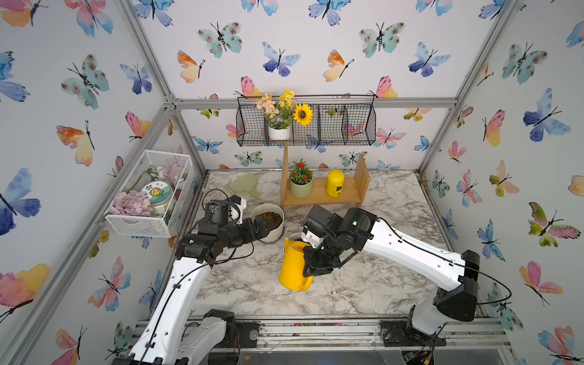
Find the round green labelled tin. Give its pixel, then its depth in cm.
(157, 192), 66.7 cm
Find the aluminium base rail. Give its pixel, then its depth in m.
(275, 332), 0.768 m
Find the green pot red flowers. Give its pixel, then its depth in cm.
(300, 177), 93.8 cm
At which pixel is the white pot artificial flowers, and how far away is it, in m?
(279, 117), 0.968 m
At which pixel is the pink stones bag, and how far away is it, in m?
(132, 202), 0.606 m
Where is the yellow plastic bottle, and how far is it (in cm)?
(335, 178), 95.9 cm
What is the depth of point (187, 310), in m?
0.440
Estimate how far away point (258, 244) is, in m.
0.964
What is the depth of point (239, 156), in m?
1.208
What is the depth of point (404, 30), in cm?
77.4
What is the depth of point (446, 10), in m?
0.737
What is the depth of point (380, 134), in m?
1.108
